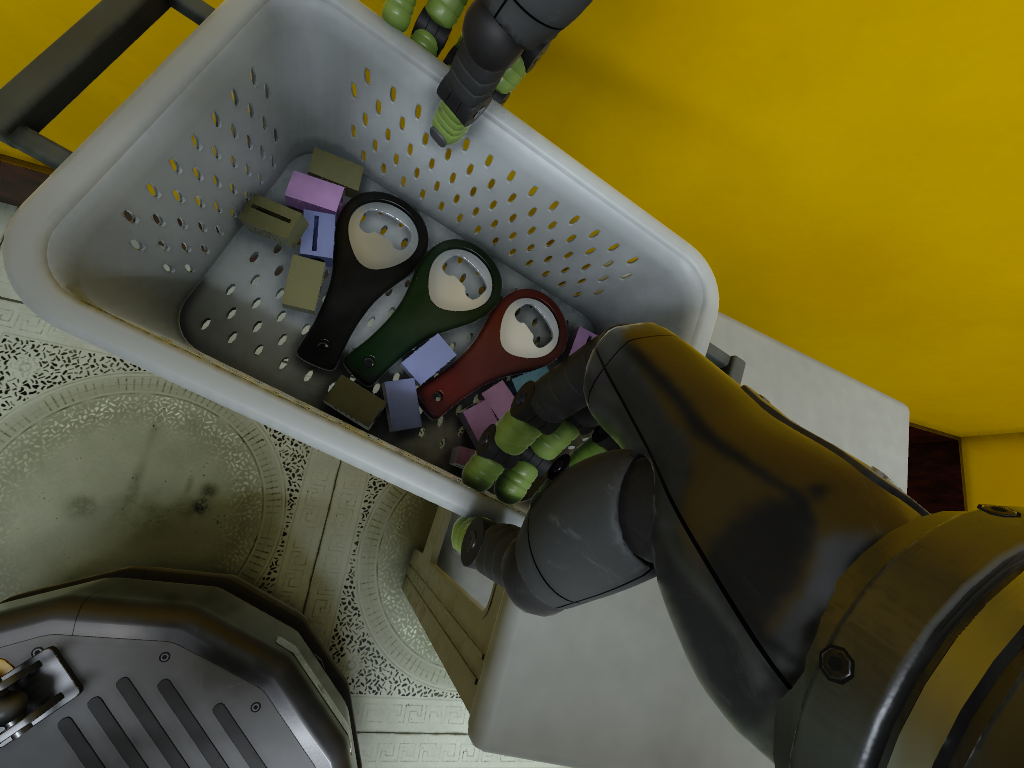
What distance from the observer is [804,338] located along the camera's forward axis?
2.264 feet

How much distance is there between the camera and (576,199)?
0.771ft

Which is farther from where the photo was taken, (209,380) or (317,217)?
(317,217)

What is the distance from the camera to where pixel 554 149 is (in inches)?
8.75

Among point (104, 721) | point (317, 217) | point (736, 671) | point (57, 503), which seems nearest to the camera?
point (736, 671)

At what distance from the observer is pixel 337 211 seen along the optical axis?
250mm

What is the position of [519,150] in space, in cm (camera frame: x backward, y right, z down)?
(-22.3, 0.4, -11.1)

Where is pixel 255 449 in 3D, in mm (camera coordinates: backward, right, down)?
(-694, -380, 97)

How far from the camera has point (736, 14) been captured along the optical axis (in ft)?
0.935

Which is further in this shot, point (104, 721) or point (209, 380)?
point (104, 721)

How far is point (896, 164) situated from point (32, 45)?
2.341 ft

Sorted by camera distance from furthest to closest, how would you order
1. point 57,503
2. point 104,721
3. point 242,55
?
point 57,503, point 104,721, point 242,55

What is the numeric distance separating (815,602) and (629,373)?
64 millimetres

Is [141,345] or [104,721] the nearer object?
[141,345]

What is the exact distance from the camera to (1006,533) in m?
0.055

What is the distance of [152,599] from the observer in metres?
0.441

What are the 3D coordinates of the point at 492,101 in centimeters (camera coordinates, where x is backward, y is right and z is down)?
(-21.4, -0.9, -12.9)

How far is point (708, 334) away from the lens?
0.781ft

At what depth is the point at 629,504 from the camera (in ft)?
0.310

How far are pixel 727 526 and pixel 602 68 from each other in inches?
14.09

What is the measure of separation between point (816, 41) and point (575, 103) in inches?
6.21

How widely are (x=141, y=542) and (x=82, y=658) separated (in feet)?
0.862

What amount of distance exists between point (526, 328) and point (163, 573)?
0.551m
